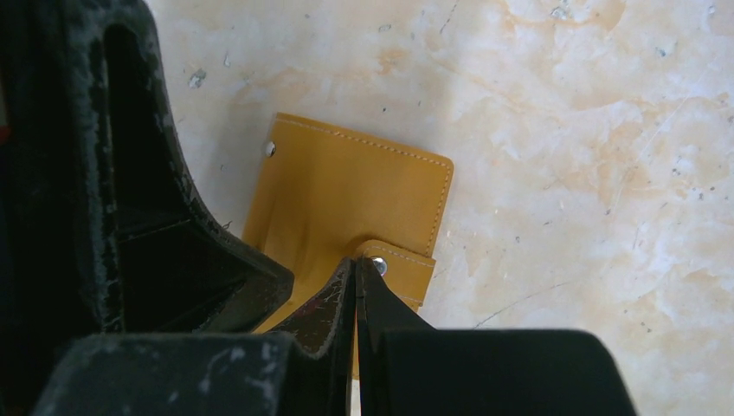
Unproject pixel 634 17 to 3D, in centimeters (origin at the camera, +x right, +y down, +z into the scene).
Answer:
(13.3, -9.6, 18.4)

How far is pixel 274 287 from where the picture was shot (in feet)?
0.42

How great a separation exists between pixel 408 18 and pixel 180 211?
144mm

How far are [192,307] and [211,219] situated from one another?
27mm

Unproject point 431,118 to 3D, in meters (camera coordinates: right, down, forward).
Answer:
(0.030, -0.043, 0.175)

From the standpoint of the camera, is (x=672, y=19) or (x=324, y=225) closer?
(x=324, y=225)

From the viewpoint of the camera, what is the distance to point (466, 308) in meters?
0.18

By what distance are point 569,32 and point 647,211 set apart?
0.10m

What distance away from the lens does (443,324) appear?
0.18 m

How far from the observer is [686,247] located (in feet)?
0.65

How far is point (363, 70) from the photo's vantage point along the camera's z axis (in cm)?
17.0

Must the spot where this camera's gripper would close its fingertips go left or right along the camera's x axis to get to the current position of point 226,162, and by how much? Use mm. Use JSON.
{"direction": "left", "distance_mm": 58}

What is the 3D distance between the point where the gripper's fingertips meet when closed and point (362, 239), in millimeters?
12

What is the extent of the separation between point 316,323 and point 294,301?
8.2 centimetres

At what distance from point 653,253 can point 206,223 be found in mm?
219

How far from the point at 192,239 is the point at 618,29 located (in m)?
0.21

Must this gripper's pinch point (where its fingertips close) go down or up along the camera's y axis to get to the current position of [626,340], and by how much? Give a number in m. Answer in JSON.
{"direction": "down", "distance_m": 0.048}

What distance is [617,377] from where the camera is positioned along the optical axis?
0.104ft

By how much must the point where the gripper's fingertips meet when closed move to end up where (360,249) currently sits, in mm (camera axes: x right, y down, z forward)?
(1, -4, 8)

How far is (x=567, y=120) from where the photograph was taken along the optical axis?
0.603 ft

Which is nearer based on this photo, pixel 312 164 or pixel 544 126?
pixel 312 164

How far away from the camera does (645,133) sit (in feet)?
0.62

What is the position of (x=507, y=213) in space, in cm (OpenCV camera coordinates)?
(6.9, 0.2, 18.3)

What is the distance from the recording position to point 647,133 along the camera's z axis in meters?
0.19

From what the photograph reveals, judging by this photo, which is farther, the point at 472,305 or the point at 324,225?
the point at 472,305
